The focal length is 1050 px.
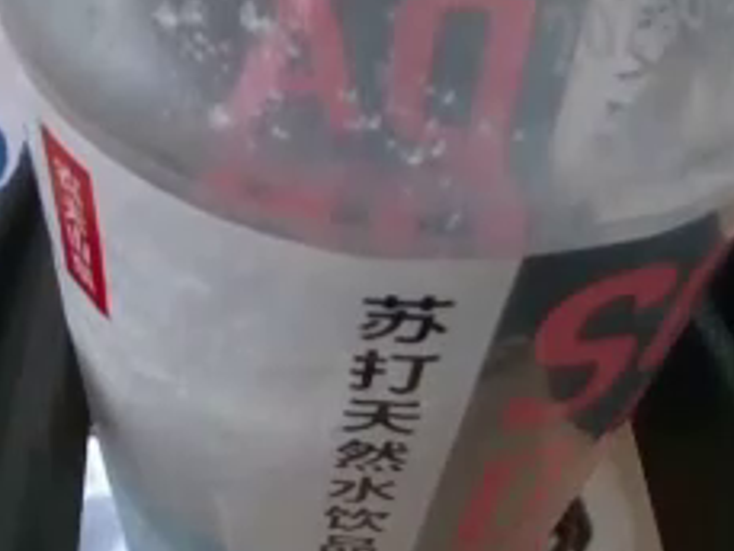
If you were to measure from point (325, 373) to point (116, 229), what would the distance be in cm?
1.7

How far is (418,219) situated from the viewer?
0.06 metres

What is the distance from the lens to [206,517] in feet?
0.32

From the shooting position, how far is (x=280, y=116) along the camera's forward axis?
6.2cm

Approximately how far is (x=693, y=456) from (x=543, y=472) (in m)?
0.01

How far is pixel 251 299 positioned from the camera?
67mm

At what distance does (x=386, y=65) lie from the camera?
2.43 inches

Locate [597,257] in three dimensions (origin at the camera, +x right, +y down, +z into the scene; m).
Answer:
(0.014, -0.001, 0.067)

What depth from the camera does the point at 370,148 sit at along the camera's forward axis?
0.06 metres

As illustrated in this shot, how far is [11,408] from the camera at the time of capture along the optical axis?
3.24 inches

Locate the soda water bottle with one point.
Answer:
(418, 177)

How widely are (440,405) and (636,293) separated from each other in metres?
0.01

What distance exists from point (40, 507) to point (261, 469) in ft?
0.06

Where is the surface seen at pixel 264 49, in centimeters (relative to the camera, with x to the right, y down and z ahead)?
(-0.6, -1.4, 6.2)

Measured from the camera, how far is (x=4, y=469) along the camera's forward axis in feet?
0.25
